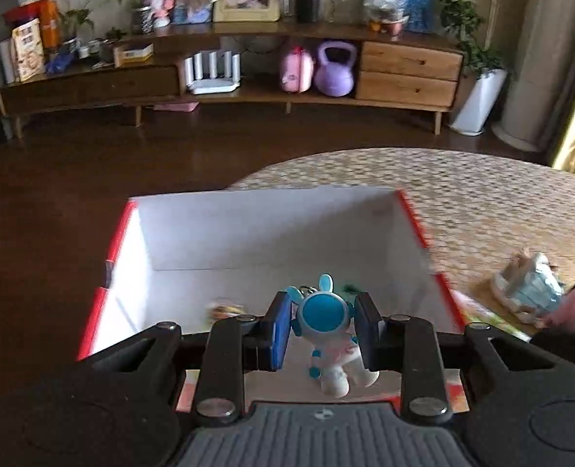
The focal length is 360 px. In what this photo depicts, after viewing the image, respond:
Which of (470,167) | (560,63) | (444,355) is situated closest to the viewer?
(444,355)

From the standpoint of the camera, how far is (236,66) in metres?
1.64

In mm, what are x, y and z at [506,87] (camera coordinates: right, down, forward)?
(1231, -825, 1660)

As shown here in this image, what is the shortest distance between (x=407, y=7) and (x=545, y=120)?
958 mm

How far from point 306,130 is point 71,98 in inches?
49.70

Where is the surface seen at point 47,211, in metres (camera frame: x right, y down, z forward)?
(-1.025, -0.077, 1.291)

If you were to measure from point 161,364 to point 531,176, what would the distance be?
2.435 feet

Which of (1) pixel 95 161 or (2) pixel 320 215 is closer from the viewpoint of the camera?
(2) pixel 320 215

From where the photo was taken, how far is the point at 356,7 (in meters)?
1.61

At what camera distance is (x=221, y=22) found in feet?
5.25

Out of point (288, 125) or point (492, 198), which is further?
point (288, 125)

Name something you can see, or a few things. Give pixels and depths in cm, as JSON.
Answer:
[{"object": "red box", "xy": [416, 225], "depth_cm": 32.0}]

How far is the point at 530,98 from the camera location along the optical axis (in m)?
1.51

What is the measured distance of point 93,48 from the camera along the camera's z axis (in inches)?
61.67

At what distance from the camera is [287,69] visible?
154.5cm

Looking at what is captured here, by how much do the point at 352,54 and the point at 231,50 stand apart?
2.134 ft

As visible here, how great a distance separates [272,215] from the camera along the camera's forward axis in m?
0.37

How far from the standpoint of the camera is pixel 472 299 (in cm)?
38.3
